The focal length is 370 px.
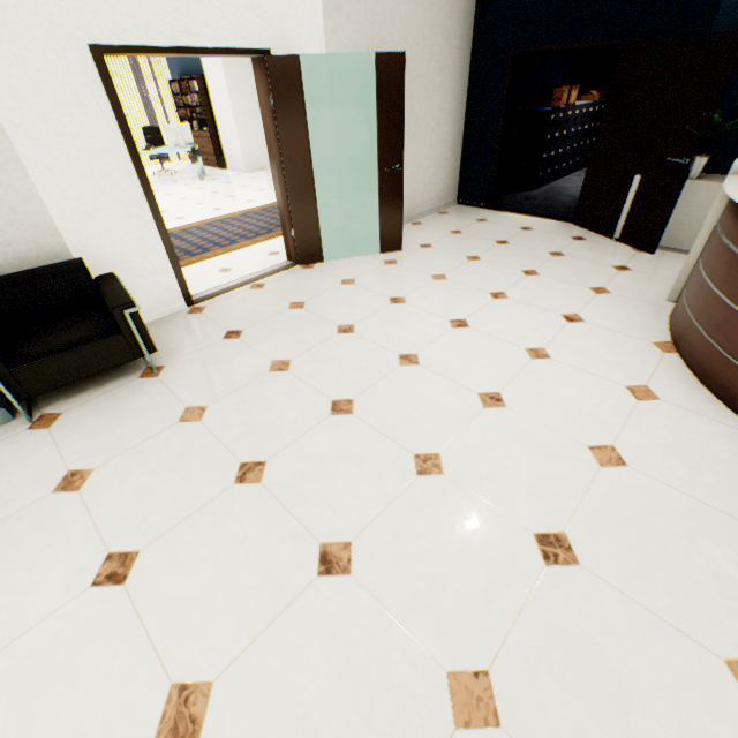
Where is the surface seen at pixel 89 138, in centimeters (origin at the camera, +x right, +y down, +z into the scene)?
(-218, -179, 288)

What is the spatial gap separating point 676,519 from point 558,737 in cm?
119

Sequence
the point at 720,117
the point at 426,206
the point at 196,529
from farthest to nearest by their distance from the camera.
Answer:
the point at 426,206 > the point at 720,117 > the point at 196,529

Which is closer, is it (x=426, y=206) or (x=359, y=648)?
(x=359, y=648)

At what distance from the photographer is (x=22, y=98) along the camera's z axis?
255 centimetres

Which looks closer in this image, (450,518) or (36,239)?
(450,518)

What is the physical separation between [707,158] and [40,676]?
6688 mm

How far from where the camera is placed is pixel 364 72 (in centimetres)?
439

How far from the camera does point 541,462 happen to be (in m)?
2.17

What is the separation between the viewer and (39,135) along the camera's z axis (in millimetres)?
2680

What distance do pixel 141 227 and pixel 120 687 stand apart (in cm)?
337

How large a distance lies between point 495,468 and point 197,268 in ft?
14.6

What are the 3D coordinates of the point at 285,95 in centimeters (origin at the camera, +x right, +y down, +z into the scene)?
(-84, -275, 370)

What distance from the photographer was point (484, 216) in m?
6.16

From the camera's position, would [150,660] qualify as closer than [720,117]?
Yes

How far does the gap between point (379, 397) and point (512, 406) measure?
93 cm

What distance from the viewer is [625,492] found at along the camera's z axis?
1995 mm

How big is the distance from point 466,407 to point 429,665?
4.93ft

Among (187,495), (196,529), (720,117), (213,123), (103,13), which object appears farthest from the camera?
(213,123)

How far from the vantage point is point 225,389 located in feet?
9.30

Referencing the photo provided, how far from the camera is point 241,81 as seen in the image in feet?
30.8

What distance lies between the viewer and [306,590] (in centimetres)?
167

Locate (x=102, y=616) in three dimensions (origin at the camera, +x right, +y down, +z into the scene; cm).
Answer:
(-117, 109, 162)
